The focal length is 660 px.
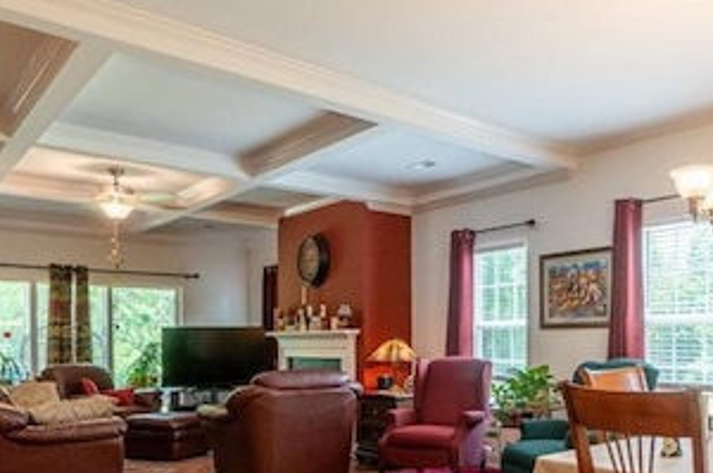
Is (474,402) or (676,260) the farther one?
(474,402)

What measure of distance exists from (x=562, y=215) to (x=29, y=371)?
683 centimetres

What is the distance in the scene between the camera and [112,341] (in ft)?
30.9

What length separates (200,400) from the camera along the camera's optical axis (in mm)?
8471

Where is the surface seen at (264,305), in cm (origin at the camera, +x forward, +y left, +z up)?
(1004, 124, -105)

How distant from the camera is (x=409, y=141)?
17.3 feet

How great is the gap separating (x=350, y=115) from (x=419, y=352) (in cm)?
325

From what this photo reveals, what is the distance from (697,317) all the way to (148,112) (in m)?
3.99

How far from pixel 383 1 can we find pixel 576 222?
2.76 metres

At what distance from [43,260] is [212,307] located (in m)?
2.11

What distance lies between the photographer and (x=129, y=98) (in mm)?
4705

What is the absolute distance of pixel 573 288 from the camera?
515cm

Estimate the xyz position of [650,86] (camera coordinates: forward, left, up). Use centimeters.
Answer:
(392, -179, 91)

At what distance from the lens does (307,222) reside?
25.5 feet

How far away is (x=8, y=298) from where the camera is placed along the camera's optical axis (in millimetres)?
8994

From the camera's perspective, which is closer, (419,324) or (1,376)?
(419,324)

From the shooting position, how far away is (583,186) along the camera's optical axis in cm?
522

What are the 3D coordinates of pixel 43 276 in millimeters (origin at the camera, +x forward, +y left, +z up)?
(9141, 3708, -592)

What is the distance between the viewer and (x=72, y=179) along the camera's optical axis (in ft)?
23.5

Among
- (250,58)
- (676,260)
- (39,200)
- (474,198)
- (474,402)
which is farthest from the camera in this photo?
(39,200)

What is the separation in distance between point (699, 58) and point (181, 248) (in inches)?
313

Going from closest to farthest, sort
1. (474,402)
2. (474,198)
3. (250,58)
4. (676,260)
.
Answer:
(250,58), (676,260), (474,402), (474,198)

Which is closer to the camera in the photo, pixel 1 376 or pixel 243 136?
pixel 243 136
